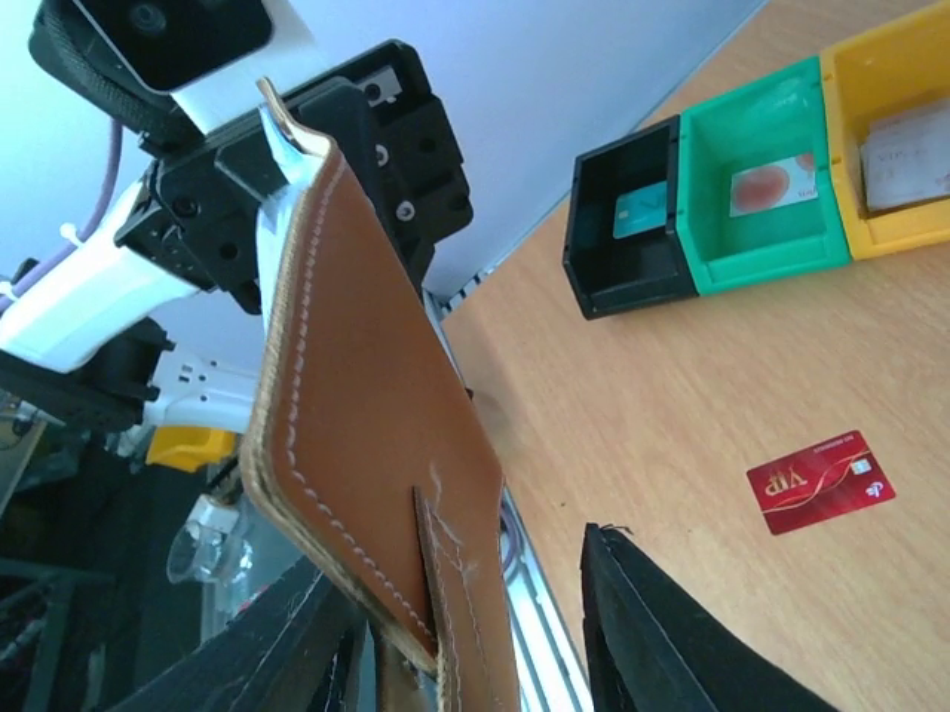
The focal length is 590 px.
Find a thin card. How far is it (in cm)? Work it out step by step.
Pixel: (833, 478)
Edge pixels: (807, 448), (833, 517)
Size in pixels = sqrt((833 - 807)^2 + (517 - 448)^2) = 74 px
Physical size: about 5.2 cm
Depth = focal length * physical size / size in pixels = 590 * 5.2 / 74 = 41.5 cm
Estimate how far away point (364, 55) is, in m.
0.199
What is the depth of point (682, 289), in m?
0.534
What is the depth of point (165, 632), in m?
2.697
